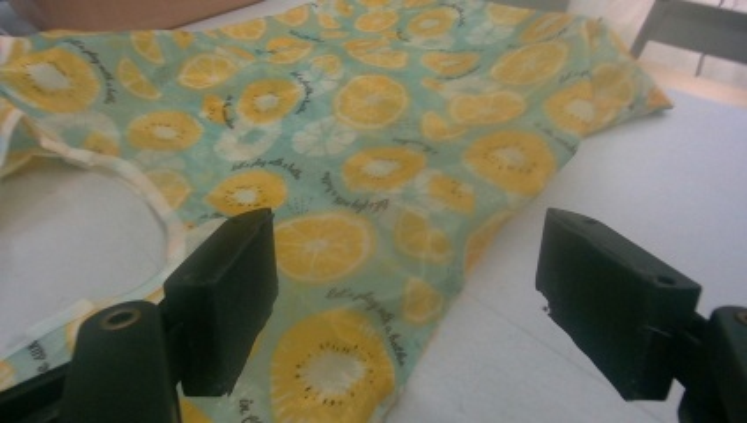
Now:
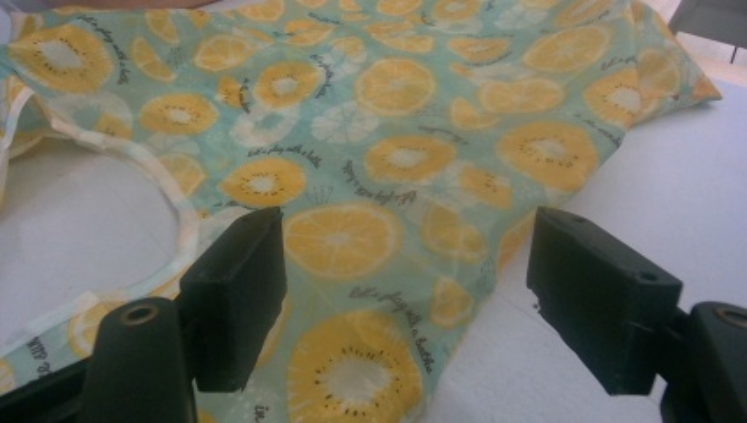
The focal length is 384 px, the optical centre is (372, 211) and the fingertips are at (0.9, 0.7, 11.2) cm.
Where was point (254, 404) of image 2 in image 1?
[239, 398]
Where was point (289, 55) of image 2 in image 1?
[270, 72]
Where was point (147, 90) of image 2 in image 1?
[133, 109]
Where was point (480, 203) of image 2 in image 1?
[446, 208]
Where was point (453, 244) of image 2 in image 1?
[422, 247]
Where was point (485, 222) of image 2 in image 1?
[451, 226]
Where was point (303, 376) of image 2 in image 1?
[285, 371]
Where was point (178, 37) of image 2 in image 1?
[163, 57]
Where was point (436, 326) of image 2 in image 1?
[408, 323]
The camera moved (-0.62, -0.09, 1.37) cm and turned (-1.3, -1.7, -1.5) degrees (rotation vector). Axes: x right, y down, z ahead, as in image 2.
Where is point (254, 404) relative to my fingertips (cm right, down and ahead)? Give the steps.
In image 1: (239, 398)
Lens distortion: small
Corrected for the turn = (239, 398) rotated by (1.3, 1.7, 1.5) degrees = (248, 382)
Parallax in y = 382 − 404 = -22 px
Pixels from centre = 382 − 211 = 171 px
Depth = (focal length × move down − pixels from centre × move ahead) / parallax = (384 × (-0.09) − 171 × 1.37) / (-22) = (-34.56 − 234.27) / (-22) = -268.83 / (-22) = 12.2 cm
Right of the camera = (x − centre x) × depth / focal length = (254 − 372) × 12.2 / 384 = -3.7 cm
Down from the camera = (y − centre y) × depth / focal length = (404 − 211) × 12.2 / 384 = 6.1 cm
Offset = (right, down, depth) − fingertips = (-3.7, 6.1, 12.2) − (0.9, 0.7, 11.2) = (-4.6, 5.4, 1.0) cm
Between the fingers? no
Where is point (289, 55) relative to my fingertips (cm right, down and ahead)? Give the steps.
In image 1: (270, 72)
Lens distortion: small
Corrected for the turn = (270, 72) rotated by (1.3, 1.7, 1.5) degrees = (285, 61)
Parallax in y = 61 − 55 = 6 px, too small to triangulate
Estimated depth ≈ 28.2 cm
Right of the camera = (x − centre x) × depth / focal length = (289 − 372) × 28.2 / 384 = -6.1 cm
Down from the camera = (y − centre y) × depth / focal length = (55 − 211) × 28.2 / 384 = -11.5 cm
Offset = (right, down, depth) − fingertips = (-6.1, -11.5, 28.2) − (0.9, 0.7, 11.2) = (-7.0, -12.2, 17.0) cm
Between the fingers? no
